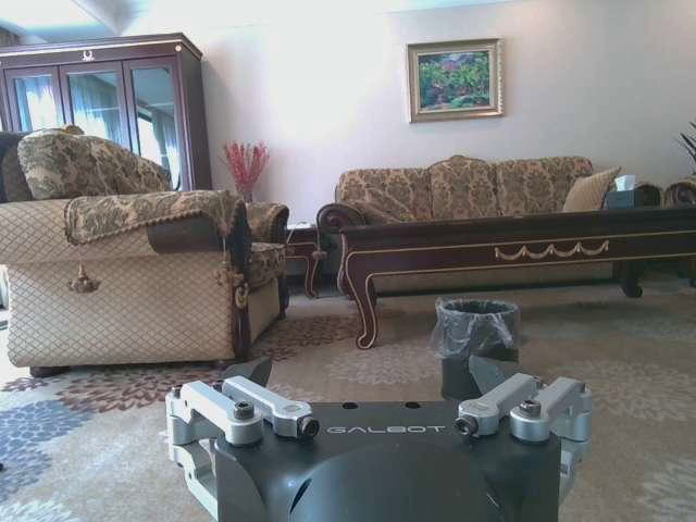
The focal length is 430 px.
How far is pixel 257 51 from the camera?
3.725 m

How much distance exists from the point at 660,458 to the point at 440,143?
3229mm

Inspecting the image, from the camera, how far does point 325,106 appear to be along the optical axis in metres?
3.752

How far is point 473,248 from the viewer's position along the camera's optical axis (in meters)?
1.741

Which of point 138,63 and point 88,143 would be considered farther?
point 138,63

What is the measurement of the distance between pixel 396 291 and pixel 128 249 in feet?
6.031

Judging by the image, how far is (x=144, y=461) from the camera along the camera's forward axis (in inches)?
39.49

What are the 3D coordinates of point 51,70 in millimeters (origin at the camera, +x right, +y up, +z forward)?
(-2381, 1576, 3393)

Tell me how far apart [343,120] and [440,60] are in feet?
3.199

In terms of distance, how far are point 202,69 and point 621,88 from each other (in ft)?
11.886

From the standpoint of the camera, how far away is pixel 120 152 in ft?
6.535

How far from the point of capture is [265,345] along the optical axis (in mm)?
1954

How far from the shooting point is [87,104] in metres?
3.462

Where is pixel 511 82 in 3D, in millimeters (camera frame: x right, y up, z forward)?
(1390, 1595, 3668)

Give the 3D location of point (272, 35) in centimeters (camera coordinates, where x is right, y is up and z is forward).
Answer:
(-67.5, 201.9, 370.7)

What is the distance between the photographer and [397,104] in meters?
3.728

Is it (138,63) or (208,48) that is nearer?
(138,63)

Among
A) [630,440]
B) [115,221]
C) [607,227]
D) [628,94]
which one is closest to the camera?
[630,440]

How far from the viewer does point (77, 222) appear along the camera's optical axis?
1.430 metres

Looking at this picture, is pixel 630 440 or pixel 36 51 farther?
pixel 36 51

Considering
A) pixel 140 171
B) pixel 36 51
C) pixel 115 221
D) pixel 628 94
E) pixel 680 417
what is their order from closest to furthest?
pixel 680 417 → pixel 115 221 → pixel 140 171 → pixel 36 51 → pixel 628 94

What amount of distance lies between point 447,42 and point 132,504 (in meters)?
3.888

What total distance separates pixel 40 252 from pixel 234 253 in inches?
25.93
